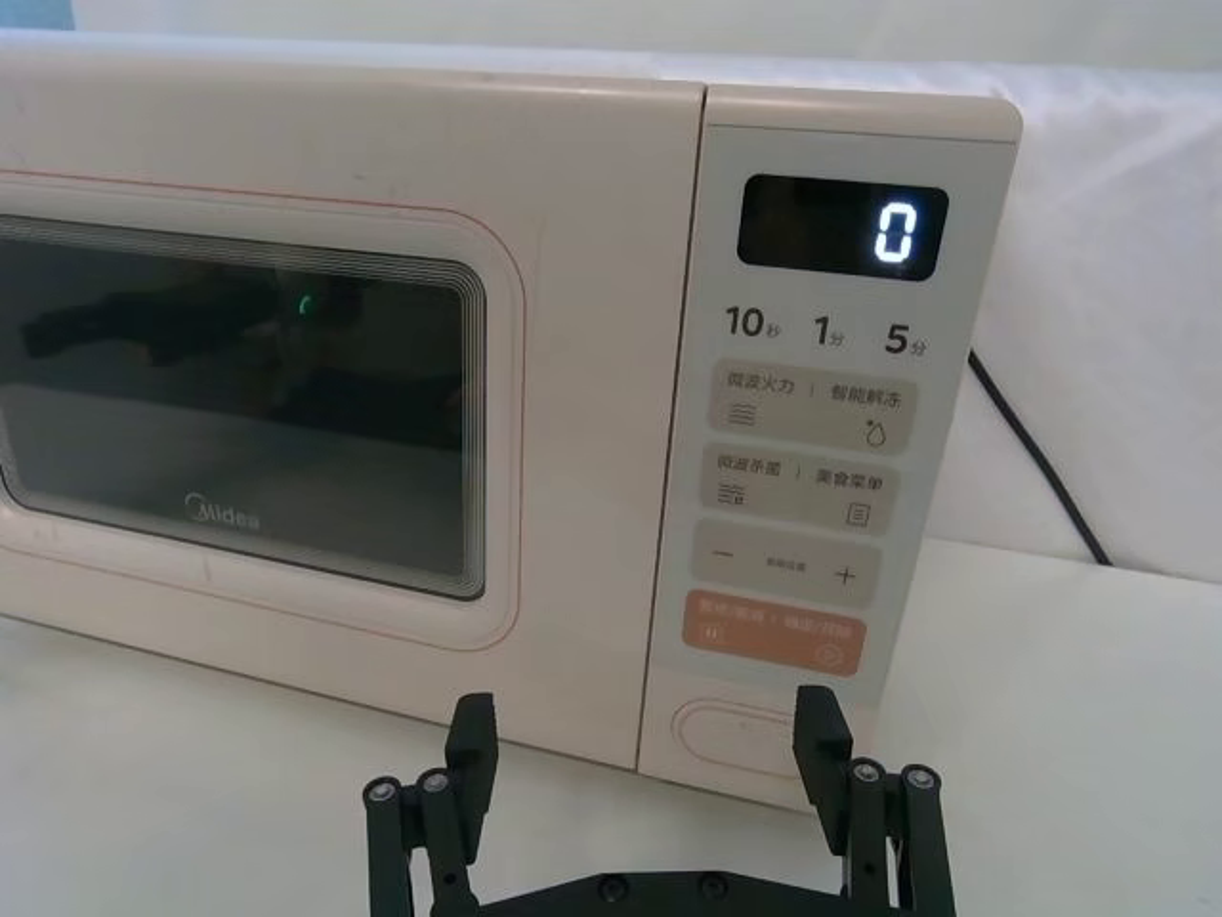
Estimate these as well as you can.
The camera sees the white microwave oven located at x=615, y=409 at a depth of 23 centimeters.
